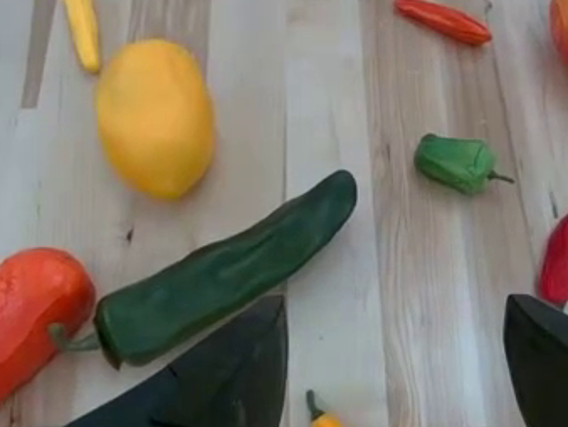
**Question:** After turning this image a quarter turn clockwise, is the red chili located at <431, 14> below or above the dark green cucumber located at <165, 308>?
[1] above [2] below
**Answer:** 2

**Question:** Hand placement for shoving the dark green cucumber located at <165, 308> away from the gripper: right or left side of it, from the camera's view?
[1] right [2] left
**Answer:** 1

